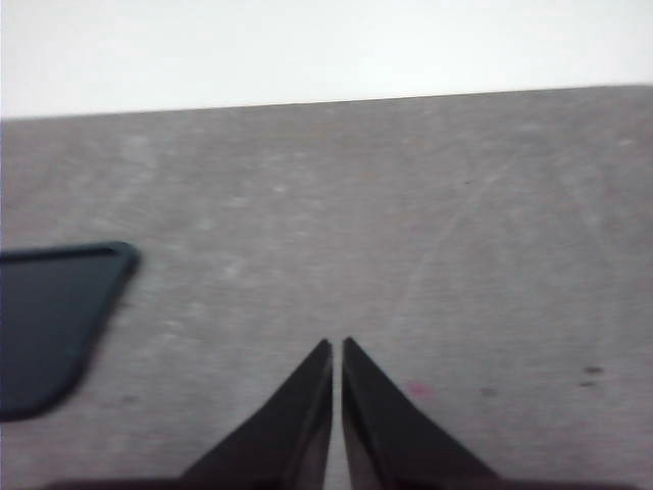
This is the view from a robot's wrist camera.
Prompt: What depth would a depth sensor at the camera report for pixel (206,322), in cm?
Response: 30.3

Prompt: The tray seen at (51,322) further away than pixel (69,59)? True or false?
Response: False

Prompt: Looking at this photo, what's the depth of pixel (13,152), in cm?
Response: 57.5

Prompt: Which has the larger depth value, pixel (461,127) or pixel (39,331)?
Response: pixel (461,127)

